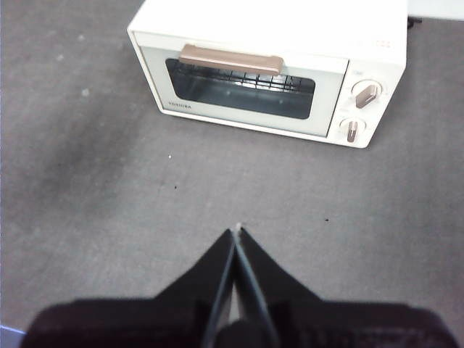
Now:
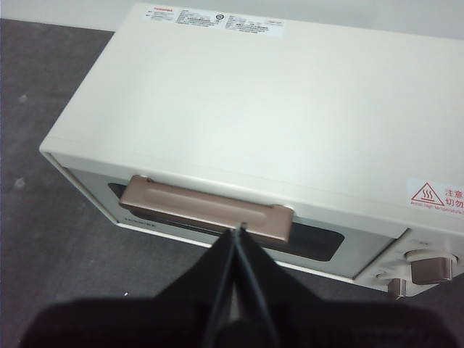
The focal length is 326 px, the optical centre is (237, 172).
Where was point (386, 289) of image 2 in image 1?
[346, 141]
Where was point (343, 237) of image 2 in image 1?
[314, 84]
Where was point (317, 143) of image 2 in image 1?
[297, 19]
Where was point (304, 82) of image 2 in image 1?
out of view
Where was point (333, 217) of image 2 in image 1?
[306, 61]
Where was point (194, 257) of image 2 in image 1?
[216, 136]
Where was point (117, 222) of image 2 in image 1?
[163, 109]
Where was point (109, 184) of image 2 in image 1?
[166, 60]
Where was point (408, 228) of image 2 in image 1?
[349, 60]
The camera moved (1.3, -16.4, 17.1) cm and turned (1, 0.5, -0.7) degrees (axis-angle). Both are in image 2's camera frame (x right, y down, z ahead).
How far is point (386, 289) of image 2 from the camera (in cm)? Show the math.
Same point in image 1: (346, 141)
Lens distortion: small
Without the rotation = (346, 141) rotated by (-1, -0.5, 0.7) degrees = (343, 148)
Shift in y = 148 − 289 = -141 px
Pixels from centre = 148 − 172 = -24 px
Depth = (focal length × move down − pixels from centre × move ahead) ÷ shift = (326 × (-16.4) − (-24) × 17.1) ÷ (-141) = (-5346.4 − (-410.4)) ÷ (-141) = -4936 ÷ (-141) = 35.0 cm
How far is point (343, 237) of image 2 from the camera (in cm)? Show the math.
Same point in image 1: (314, 84)
Lens distortion: small
Without the rotation = (314, 84) rotated by (-1, -0.5, 0.7) degrees = (312, 91)
Shift in y = 91 − 237 = -146 px
Pixels from centre = 91 − 172 = -81 px
Depth = (focal length × move down − pixels from centre × move ahead) ÷ shift = (326 × (-16.4) − (-81) × 17.1) ÷ (-146) = (-5346.4 − (-1385.1)) ÷ (-146) = -3961.3 ÷ (-146) = 27.1 cm
